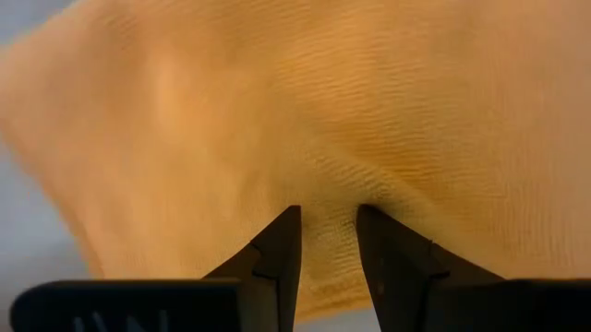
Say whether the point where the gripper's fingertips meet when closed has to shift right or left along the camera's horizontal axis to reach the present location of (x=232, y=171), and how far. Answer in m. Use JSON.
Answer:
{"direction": "left", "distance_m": 0.035}

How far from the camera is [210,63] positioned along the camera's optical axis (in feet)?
0.356

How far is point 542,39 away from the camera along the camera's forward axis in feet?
0.279

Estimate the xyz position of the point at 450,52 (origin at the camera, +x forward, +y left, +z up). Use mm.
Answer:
(91, -47, 36)

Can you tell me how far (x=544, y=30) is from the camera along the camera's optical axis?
3.33 inches

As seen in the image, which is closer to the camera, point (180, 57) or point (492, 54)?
point (492, 54)

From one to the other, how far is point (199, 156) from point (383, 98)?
0.071 metres

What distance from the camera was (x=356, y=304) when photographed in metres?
0.115

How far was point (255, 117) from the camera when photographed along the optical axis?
0.354ft

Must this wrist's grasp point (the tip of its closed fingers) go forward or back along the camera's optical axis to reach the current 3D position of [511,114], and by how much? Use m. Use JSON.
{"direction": "back", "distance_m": 0.018}

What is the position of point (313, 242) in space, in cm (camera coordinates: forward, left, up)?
(11.2, -0.6, -2.7)

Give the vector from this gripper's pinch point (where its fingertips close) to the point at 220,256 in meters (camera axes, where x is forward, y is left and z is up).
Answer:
(0.015, 0.043, -0.017)

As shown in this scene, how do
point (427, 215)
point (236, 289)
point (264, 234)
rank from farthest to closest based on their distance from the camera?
point (427, 215), point (264, 234), point (236, 289)

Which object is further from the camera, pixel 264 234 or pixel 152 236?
pixel 152 236

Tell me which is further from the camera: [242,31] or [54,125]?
[54,125]

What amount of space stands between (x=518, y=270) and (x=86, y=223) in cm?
17.6

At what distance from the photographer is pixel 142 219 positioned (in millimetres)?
130

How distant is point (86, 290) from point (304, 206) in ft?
0.262

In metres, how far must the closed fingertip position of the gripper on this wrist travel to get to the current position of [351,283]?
0.026

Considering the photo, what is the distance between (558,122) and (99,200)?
175 millimetres

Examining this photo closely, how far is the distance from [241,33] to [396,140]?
0.064 meters

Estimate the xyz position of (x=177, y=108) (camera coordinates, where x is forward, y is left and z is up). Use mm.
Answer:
(115, 46, 23)

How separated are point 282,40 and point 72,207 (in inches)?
4.76

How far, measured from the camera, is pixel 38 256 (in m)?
0.154

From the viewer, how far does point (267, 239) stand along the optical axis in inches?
3.00

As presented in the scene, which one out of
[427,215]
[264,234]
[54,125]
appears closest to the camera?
[264,234]

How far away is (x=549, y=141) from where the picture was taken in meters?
0.090
